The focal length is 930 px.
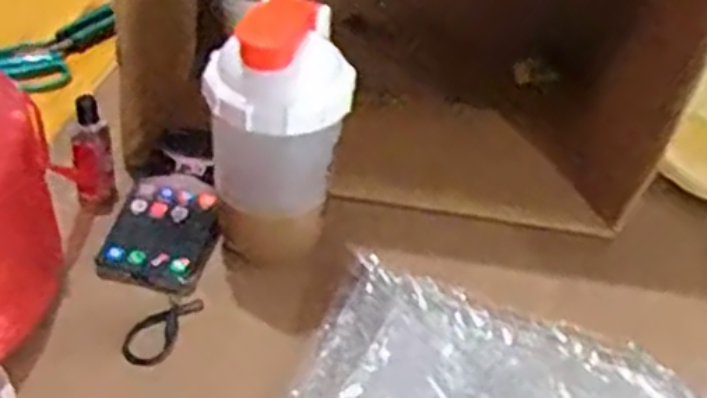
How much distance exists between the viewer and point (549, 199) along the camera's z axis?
2.569ft

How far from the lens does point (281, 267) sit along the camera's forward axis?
0.69 m

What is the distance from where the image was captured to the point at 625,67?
705mm

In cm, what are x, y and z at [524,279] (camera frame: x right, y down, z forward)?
(12.8, 6.3, 73.3)

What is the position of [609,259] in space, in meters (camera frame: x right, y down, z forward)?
(0.205, 0.051, 0.795)

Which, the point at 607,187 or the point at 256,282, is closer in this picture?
the point at 256,282

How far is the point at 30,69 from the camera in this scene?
0.90m

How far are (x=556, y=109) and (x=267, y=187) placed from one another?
229 millimetres

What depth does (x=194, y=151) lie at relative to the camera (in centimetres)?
77.5

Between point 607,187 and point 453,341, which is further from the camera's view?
point 607,187

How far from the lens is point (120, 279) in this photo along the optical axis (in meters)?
0.67

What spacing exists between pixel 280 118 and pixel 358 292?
150 mm

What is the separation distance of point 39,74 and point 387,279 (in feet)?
1.43

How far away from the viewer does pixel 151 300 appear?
658 millimetres

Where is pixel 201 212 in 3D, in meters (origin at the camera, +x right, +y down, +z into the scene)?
(-0.121, 0.011, 0.731)

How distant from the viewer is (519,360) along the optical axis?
0.65 meters

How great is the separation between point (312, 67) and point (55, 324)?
0.25m

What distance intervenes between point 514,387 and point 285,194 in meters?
0.20

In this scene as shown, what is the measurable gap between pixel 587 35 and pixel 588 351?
8.81 inches

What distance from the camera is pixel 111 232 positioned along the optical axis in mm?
715
